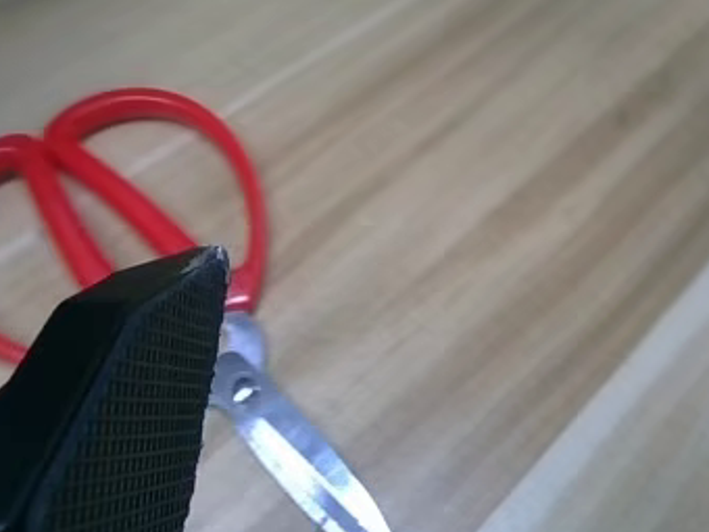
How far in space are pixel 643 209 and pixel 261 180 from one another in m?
0.117

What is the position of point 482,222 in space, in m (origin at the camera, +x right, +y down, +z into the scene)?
(0.038, -0.013, 0.243)

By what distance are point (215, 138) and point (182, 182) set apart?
16mm

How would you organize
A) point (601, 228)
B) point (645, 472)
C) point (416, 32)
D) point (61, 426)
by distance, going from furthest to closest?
point (416, 32)
point (601, 228)
point (645, 472)
point (61, 426)

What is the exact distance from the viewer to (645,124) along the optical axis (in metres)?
0.264

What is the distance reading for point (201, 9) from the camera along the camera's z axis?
0.279 meters

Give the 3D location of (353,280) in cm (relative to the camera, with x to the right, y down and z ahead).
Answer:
(0.0, 0.4, 23.2)

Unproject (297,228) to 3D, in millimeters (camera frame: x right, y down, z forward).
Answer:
(-16, -11, 240)

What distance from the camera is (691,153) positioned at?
10.18 inches

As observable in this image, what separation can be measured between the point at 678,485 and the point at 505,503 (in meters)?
0.046

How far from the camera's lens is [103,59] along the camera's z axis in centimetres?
26.7

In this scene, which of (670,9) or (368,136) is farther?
(670,9)

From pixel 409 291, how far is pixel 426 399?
3.1 cm

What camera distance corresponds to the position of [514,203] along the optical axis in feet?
0.808

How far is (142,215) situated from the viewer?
0.232m

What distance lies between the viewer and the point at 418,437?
212 millimetres

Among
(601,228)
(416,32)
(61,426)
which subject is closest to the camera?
(61,426)

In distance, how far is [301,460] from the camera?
0.207m

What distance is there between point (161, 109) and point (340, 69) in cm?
5.9

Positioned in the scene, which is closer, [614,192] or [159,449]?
[159,449]

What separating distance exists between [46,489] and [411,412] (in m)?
0.156

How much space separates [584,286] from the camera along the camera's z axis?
0.766 feet

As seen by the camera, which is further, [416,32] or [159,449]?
[416,32]
